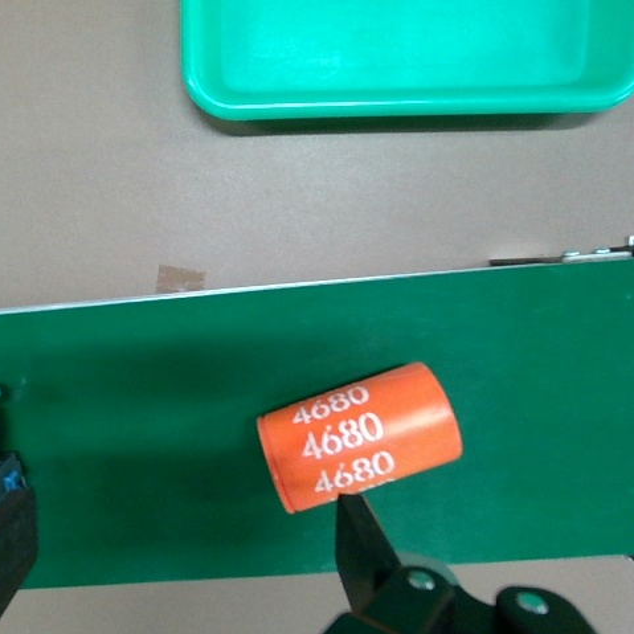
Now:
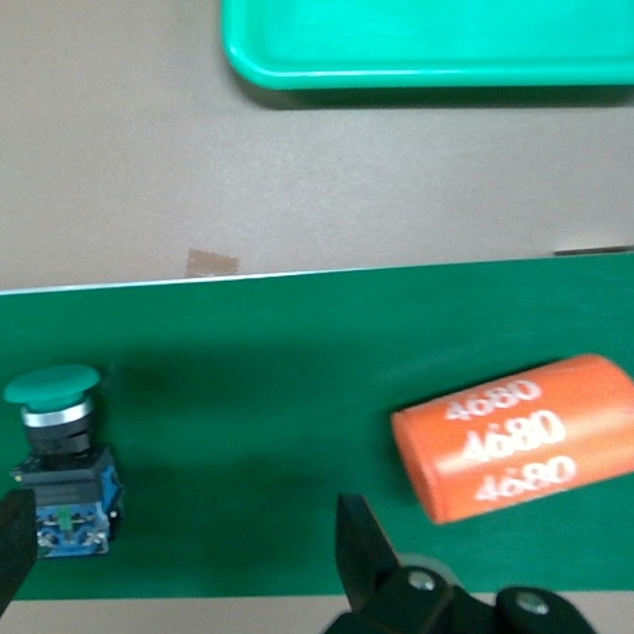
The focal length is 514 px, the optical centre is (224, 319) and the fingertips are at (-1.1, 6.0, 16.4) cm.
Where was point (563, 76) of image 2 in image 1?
[489, 106]
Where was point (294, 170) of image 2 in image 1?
[253, 191]
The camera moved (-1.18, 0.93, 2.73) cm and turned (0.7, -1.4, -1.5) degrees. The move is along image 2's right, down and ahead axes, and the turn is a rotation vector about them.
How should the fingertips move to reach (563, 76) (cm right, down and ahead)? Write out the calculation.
In image 1: (489, 106)
Lens distortion: small
Without the rotation = (489, 106) rotated by (-0.7, 1.4, 1.5) degrees = (509, 118)
Disparity in x = 509 − 563 = -54 px
Pixels from centre = 509 − 224 = 285 px
Depth = (focal length × move right − pixels from centre × move ahead) / disparity = (514 × (-1.18) − 285 × 2.73) / (-54) = (-606.52 − 778.05) / (-54) = -1384.57 / (-54) = 25.6 cm
Right of the camera ≈ 17.1 cm
Down from the camera ≈ -12.3 cm
Offset = (right, down, depth) − fingertips = (17.1, -12.3, 25.6) − (-1.1, 6.0, 16.4) = (18.2, -18.3, 9.2) cm
Between the fingers? no
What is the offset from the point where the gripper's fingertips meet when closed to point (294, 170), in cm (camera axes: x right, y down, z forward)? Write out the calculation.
In image 1: (253, 191)
Lens distortion: small
Without the rotation = (253, 191) rotated by (-0.7, 1.4, 1.5) degrees = (269, 198)
Disparity in y = 198 − 170 = 28 px
Pixels from centre = 198 − 319 = -121 px
Depth = (focal length × move down − pixels from centre × move ahead) / disparity = (514 × 0.93 − (-121) × 2.73) / 28 = (478.02 − (-330.33)) / 28 = 808.35 / 28 = 28.9 cm
Right of the camera = (x − centre x) × depth / focal length = (294 − 224) × 28.9 / 514 = 3.9 cm
Down from the camera = (y − centre y) × depth / focal length = (170 − 319) × 28.9 / 514 = -8.4 cm
Offset = (right, down, depth) − fingertips = (3.9, -8.4, 28.9) − (-1.1, 6.0, 16.4) = (5.0, -14.4, 12.5) cm
Between the fingers? no
